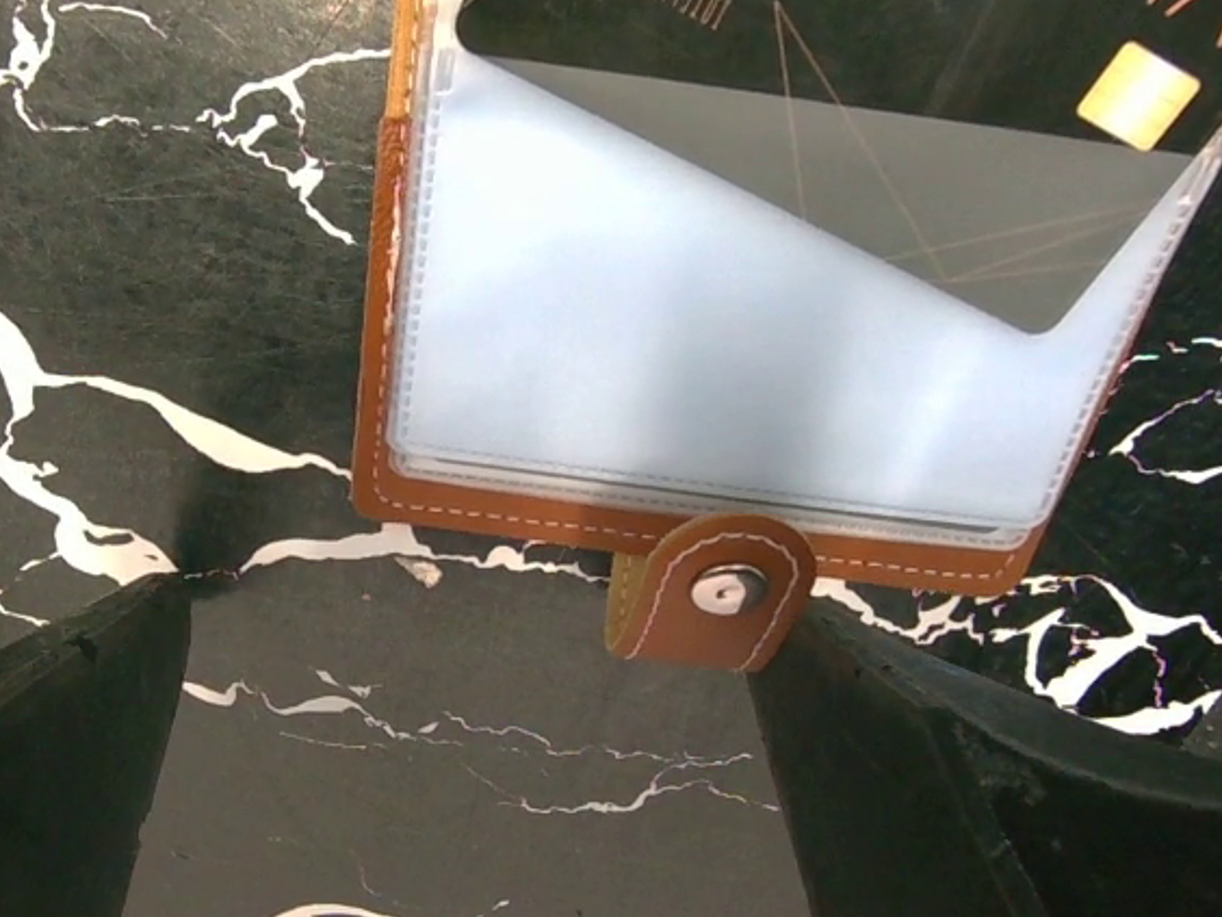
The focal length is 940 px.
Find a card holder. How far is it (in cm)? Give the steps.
Position in the image: (655, 360)
Edges: (370, 229), (1111, 382)
Apparent span = sqrt((1111 - 370)^2 + (382 - 229)^2) = 757 px
Actual span ≈ 10.1 cm
Distance from the camera = focal length * actual span / apparent span = 940 * 10.1 / 757 = 12.5 cm
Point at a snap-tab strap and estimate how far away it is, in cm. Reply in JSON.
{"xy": [705, 599], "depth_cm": 12.2}
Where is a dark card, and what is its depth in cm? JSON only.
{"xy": [960, 105], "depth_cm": 10.7}
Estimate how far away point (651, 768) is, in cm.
16.7
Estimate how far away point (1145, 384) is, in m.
0.134
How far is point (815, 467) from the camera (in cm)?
13.1
